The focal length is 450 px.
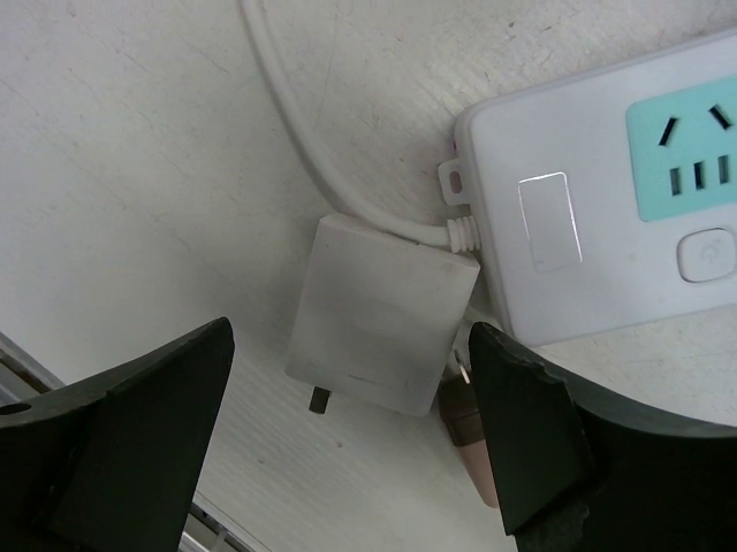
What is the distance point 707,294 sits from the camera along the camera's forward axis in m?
0.13

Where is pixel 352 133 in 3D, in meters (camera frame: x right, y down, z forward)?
(-0.006, -0.054, 0.162)

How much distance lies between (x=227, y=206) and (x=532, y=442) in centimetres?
13.6

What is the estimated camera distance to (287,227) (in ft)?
0.57

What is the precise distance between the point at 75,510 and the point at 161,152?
136mm

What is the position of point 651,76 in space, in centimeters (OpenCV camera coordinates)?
(7.6, -5.6, 12.1)

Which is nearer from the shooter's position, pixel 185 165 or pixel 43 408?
pixel 43 408

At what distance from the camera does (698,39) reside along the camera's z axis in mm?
120

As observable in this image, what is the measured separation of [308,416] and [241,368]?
3.5cm

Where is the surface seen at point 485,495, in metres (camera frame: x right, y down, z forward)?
(0.043, 0.079, 0.167)

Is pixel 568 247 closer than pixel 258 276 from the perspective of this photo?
Yes

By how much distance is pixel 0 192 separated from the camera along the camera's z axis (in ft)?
0.60

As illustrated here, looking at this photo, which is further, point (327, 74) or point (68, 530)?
point (327, 74)

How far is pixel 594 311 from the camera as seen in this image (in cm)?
13.9

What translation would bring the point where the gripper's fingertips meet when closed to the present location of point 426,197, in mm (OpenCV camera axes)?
(27, -48, 16)

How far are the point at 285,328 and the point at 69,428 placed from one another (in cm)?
11.5

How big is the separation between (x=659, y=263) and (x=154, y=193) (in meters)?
0.18

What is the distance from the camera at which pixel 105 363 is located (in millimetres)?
200

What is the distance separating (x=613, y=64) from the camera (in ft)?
0.40

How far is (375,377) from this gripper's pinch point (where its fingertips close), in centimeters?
1.8

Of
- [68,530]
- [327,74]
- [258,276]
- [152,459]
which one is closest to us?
[68,530]

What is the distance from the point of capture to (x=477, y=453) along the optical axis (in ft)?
0.53

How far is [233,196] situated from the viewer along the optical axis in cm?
17.3

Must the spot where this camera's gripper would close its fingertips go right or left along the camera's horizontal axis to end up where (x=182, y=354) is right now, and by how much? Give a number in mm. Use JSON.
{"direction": "left", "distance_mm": 41}

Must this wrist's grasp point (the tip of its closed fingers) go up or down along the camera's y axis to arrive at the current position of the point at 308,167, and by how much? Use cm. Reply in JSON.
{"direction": "up", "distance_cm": 5.9}

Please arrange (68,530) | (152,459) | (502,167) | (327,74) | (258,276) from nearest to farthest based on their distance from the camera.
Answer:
(68,530) → (152,459) → (502,167) → (327,74) → (258,276)

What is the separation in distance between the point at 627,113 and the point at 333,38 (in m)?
0.10
